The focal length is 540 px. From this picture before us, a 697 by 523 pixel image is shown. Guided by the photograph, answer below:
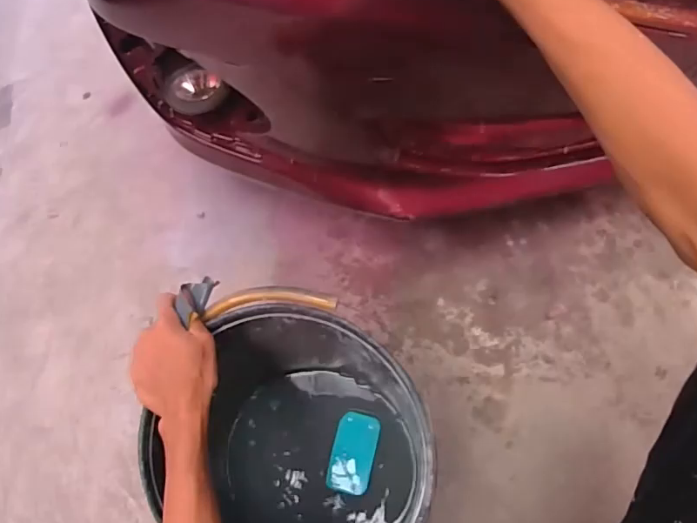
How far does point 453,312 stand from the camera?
872mm

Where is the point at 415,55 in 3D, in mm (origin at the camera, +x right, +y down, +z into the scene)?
(78, -267, 661)

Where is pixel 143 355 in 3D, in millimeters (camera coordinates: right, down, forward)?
(-218, 96, 527)

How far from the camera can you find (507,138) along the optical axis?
62.7cm

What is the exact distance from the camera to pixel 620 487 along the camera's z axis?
70.7 centimetres

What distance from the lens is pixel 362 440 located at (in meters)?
0.702

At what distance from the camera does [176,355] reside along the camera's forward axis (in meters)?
0.514

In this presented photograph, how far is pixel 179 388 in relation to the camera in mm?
506

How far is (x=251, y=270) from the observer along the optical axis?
956 mm

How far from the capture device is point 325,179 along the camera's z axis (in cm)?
72.6

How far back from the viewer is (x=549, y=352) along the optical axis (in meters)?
0.824
